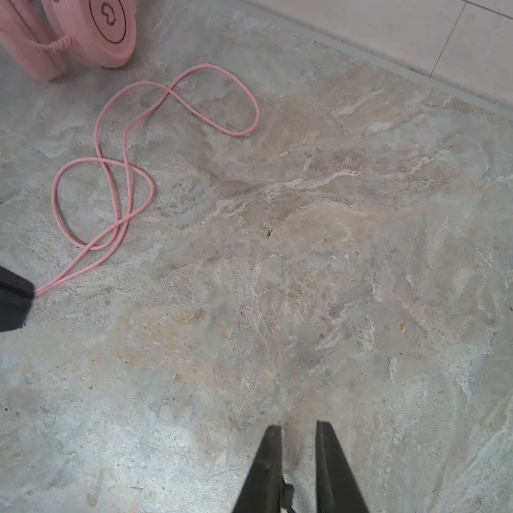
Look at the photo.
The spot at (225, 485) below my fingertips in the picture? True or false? true
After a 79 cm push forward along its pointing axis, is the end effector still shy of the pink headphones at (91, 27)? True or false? false
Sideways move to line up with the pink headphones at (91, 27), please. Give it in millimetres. left: 224 mm
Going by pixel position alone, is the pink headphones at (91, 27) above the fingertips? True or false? true
